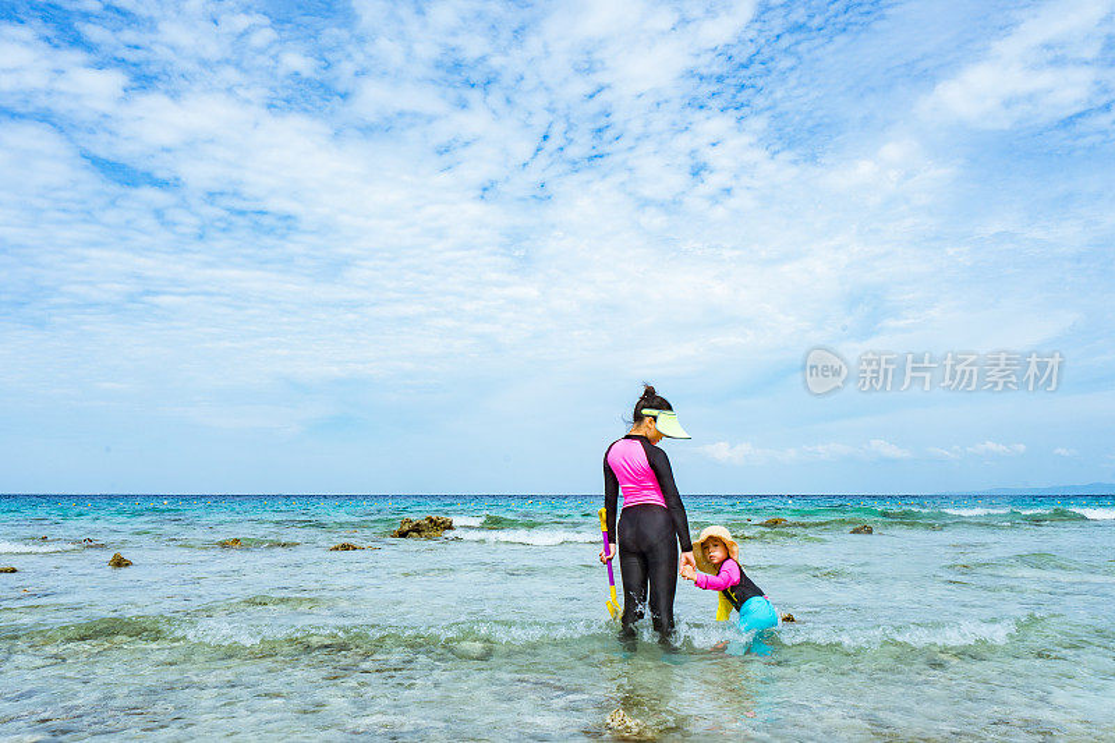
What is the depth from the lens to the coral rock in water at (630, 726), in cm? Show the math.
Edges: (611, 712), (655, 739)
Real size across the view ≈ 32.8 cm
Size in pixels = sqrt((655 - 611)^2 + (739 - 712)^2) = 52 px
Focal length ≈ 690 px
Depth = focal length * real size / size in pixels = 690 * 32.8 / 52 = 435.2 cm
